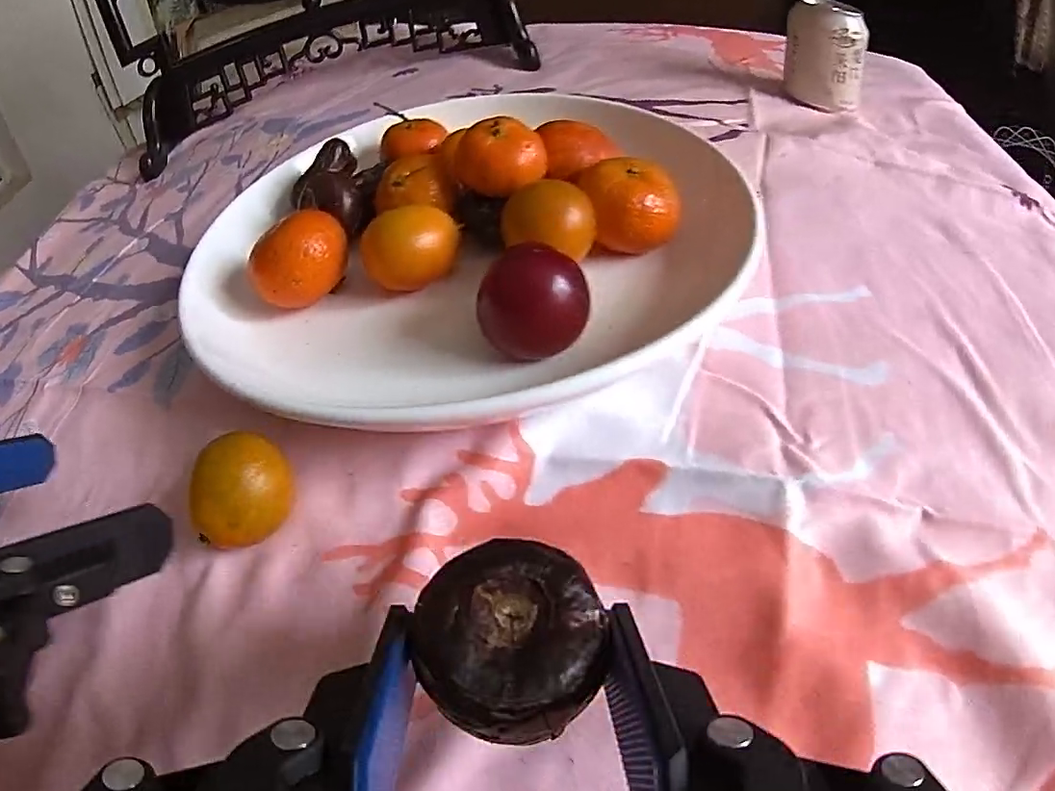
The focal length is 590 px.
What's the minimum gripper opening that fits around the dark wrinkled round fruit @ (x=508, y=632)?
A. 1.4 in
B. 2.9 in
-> A. 1.4 in
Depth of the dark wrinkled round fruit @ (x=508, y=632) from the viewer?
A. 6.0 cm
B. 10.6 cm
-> B. 10.6 cm
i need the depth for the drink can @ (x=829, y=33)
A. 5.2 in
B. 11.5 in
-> B. 11.5 in
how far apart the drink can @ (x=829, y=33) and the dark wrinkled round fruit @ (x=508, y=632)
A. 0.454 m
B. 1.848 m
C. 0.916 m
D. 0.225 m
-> A. 0.454 m
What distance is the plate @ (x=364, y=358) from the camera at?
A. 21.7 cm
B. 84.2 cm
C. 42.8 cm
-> A. 21.7 cm
